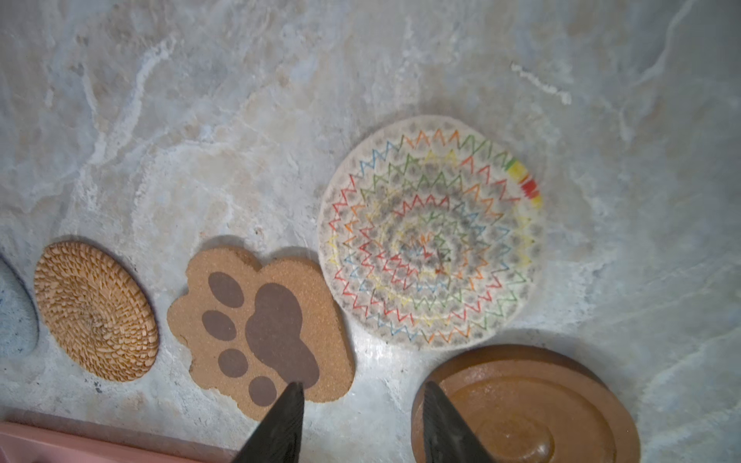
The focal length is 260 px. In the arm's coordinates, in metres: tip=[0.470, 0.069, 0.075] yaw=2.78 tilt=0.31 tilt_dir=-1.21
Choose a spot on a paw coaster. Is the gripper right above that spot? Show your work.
Paw coaster: at (256, 320)
Where the gripper would land: (380, 319)
Gap right in the picture ≈ -0.078 m
Gap up in the picture ≈ -0.010 m
Picture right, in the arm's axes = (cos(yaw), sin(yaw)) = (cos(2.78), sin(2.78)) = (-0.935, 0.354)
Picture up, in the arm's axes = (-sin(yaw), cos(yaw)) = (-0.354, -0.935)
Move = gap right · picture right + gap up · picture up = -0.078 · (-0.935, 0.354) + (-0.010) · (-0.354, -0.935) = (0.076, -0.018) m
Goal = tip + move = (0.470, 0.069) + (0.076, -0.018) = (0.546, 0.051) m
Length of the move = √(0.076² + (-0.018)²) = 0.078 m
Lined up (within 0.02 m)? 0.078 ≥ 0.02, so no
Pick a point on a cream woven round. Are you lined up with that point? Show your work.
Cream woven round: at (93, 307)
Where the gripper would land: (380, 319)
Gap right in the picture ≈ -0.215 m
Gap up in the picture ≈ -0.016 m (measured in the arm's xy plane; from this camera angle, the point appears above the landing spot)
Picture right, in the arm's axes = (cos(yaw), sin(yaw)) = (cos(2.78), sin(2.78)) = (-0.935, 0.354)
Picture up, in the arm's axes = (-sin(yaw), cos(yaw)) = (-0.354, -0.935)
Move = gap right · picture right + gap up · picture up = -0.215 · (-0.935, 0.354) + (-0.016) · (-0.354, -0.935) = (0.207, -0.061) m
Goal = tip + move = (0.470, 0.069) + (0.207, -0.061) = (0.677, 0.008) m
Length of the move = √(0.207² + (-0.061)²) = 0.216 m
Lined up (within 0.02 m)? 0.216 ≥ 0.02, so no
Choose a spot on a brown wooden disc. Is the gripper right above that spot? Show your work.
Brown wooden disc: at (541, 412)
Where the gripper would land: (380, 319)
Gap right in the picture ≈ 0.087 m
Gap up in the picture ≈ -0.040 m
Picture right, in the arm's axes = (cos(yaw), sin(yaw)) = (cos(2.78), sin(2.78)) = (-0.935, 0.354)
Picture up, in the arm's axes = (-sin(yaw), cos(yaw)) = (-0.354, -0.935)
Move = gap right · picture right + gap up · picture up = 0.087 · (-0.935, 0.354) + (-0.040) · (-0.354, -0.935) = (-0.067, 0.068) m
Goal = tip + move = (0.470, 0.069) + (-0.067, 0.068) = (0.403, 0.137) m
Length of the move = √((-0.067)² + 0.068²) = 0.095 m
Lined up (within 0.02 m)? 0.095 ≥ 0.02, so no
